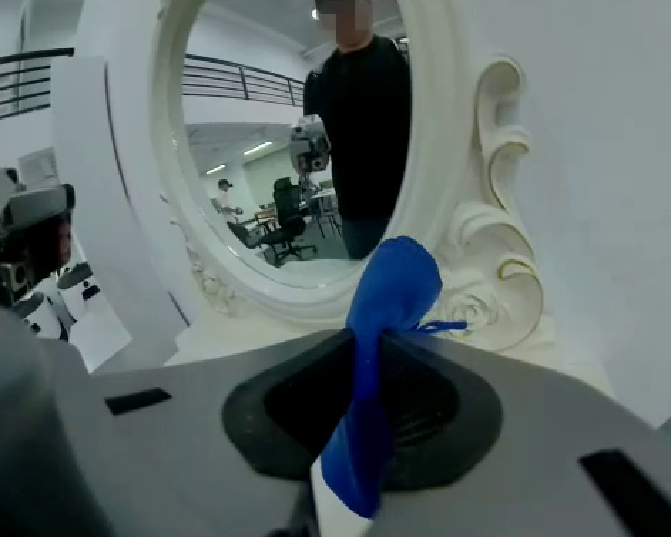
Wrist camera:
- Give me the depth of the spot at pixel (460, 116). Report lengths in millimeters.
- 123 mm
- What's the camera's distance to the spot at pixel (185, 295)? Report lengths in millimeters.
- 785 mm
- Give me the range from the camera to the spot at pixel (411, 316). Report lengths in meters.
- 0.112 m
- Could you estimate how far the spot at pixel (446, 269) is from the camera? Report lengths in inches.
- 8.3 in
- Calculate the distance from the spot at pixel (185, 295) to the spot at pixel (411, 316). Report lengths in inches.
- 36.3 in
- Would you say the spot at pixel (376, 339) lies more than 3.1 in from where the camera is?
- Yes
